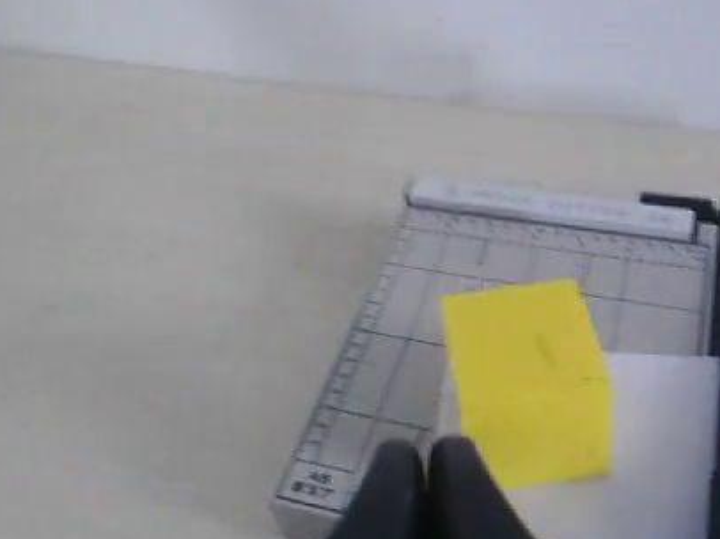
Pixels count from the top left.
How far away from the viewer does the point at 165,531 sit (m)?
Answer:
0.436 metres
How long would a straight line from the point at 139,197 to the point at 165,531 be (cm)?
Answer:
27.6 centimetres
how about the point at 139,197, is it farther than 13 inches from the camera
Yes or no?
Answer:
yes
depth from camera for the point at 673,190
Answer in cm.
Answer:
55.2 centimetres
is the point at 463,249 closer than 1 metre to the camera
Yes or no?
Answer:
yes
